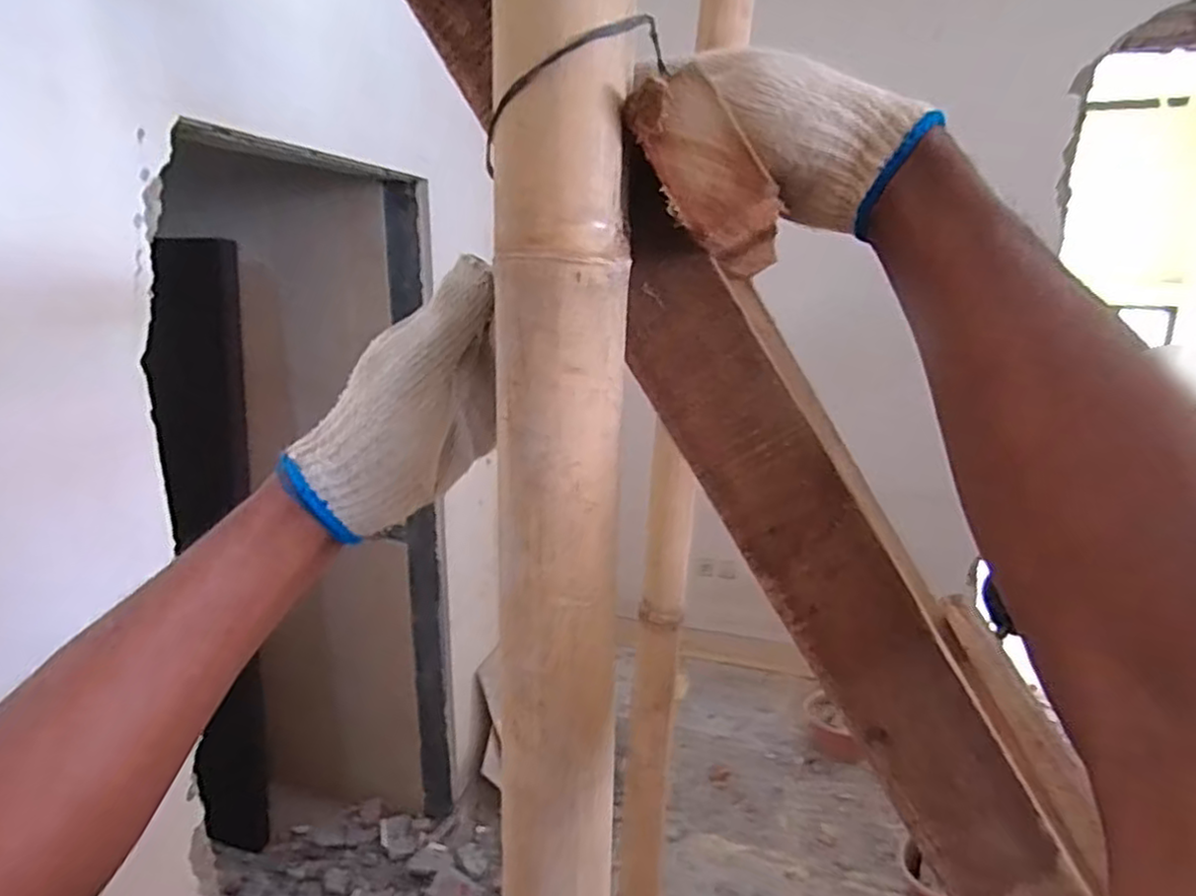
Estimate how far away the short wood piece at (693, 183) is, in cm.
24.4
